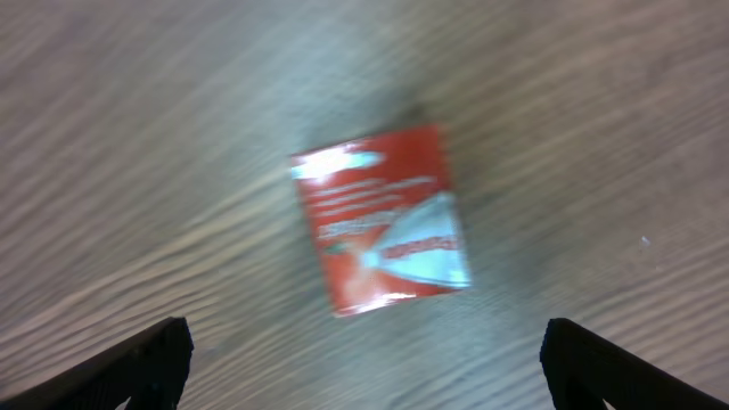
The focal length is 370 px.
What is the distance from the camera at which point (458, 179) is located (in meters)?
0.203

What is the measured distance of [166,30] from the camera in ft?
0.612

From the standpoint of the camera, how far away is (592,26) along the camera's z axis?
0.181 m

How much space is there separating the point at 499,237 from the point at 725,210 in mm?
124

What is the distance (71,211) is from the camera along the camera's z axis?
0.214 meters

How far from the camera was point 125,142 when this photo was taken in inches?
7.96

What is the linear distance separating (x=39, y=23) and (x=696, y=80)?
0.336m

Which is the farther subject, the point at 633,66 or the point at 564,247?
the point at 564,247

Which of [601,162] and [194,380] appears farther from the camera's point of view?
[194,380]

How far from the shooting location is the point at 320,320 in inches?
8.97

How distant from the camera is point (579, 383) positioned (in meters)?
0.078

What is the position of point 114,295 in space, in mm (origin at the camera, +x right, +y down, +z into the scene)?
(-153, 57, 227)

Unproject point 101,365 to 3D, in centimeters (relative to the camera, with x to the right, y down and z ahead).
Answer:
(-4.8, 3.0, 6.8)

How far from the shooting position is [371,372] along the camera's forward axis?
0.237 m

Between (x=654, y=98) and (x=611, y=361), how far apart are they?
0.590 ft

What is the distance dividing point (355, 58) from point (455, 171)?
79mm

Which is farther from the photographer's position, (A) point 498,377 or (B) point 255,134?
(A) point 498,377
